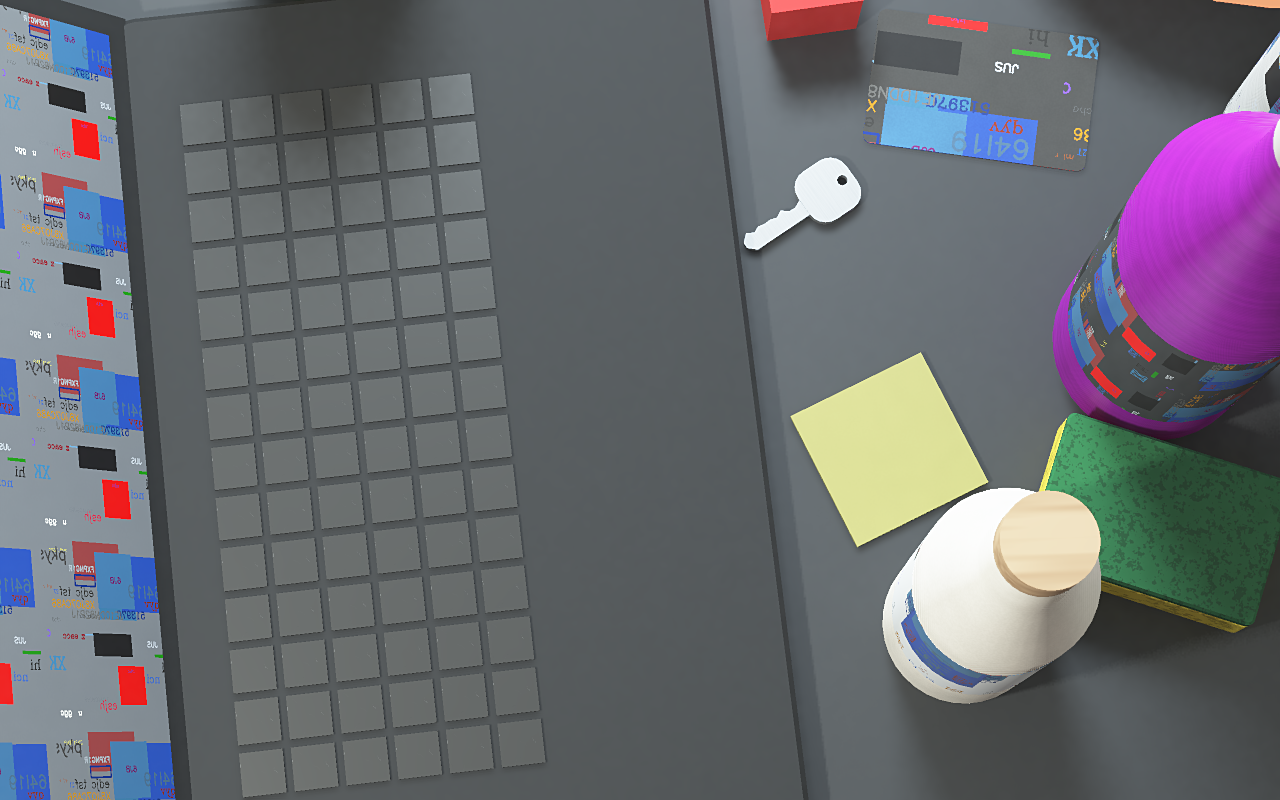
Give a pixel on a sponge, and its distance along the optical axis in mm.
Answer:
(1171, 520), 1095 mm

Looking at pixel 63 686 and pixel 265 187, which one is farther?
pixel 265 187

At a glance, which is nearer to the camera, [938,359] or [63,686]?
[63,686]

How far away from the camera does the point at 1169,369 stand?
3.315ft

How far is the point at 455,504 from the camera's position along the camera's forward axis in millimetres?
1111

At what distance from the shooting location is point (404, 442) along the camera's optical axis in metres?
1.115

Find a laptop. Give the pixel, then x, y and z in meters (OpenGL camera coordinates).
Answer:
[380,410], at (-0.097, -0.004, -1.117)

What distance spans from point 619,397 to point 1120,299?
210 millimetres

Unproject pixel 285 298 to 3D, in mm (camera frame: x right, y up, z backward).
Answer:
(-133, 38, -1124)

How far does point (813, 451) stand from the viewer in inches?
44.34

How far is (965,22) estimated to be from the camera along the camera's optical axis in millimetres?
1158

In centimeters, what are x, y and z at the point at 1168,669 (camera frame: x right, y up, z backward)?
(19.7, -10.0, -111.5)

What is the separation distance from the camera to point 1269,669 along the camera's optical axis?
1115mm

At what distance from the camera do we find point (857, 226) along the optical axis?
1.144 meters

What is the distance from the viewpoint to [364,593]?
110.5 cm

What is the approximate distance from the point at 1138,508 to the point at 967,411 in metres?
0.077

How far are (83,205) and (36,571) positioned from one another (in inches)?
5.68

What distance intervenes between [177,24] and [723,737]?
0.342m
